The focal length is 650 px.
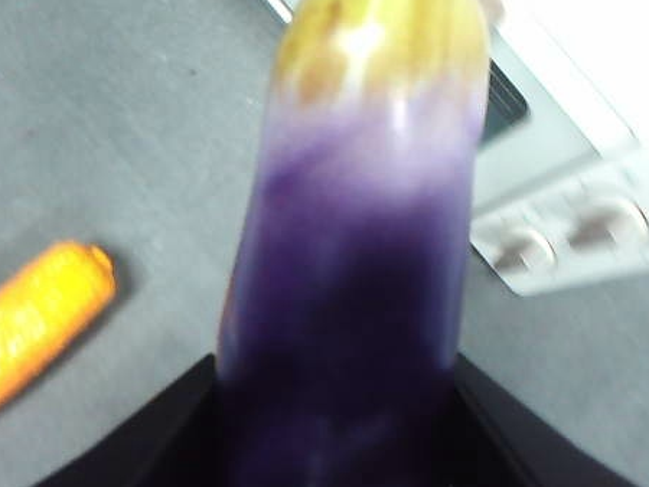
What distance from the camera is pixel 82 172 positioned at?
408 millimetres

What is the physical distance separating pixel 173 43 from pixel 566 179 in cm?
27.2

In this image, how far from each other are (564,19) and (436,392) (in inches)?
9.15

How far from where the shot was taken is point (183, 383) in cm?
10.7

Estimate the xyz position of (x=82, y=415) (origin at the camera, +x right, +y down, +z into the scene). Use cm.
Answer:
(-13.9, 9.9, 38.1)

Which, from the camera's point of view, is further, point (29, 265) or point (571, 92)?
point (29, 265)

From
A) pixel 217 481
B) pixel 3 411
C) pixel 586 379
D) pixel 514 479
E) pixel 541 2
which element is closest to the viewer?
pixel 514 479

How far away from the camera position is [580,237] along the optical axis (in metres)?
0.362

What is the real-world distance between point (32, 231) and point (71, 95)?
3.59 inches

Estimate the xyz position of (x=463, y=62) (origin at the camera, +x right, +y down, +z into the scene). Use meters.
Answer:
(0.020, -0.026, 0.091)

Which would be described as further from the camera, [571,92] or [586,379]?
[586,379]

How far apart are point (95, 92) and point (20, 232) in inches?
4.00

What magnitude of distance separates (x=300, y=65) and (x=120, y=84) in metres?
0.369

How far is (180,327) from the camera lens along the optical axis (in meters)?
0.408

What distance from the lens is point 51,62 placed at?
41.5 cm

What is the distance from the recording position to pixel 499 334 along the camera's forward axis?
470mm

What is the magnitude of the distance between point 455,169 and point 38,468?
356mm

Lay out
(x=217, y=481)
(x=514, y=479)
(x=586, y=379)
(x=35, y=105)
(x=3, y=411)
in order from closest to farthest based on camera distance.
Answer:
(x=514, y=479) < (x=217, y=481) < (x=3, y=411) < (x=35, y=105) < (x=586, y=379)

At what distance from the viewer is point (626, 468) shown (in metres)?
0.475

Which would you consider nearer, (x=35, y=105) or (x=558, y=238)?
(x=558, y=238)

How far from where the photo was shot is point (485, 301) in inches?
18.58

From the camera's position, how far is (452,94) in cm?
9.0

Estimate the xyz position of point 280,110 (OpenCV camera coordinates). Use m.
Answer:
(-0.006, -0.019, 0.093)
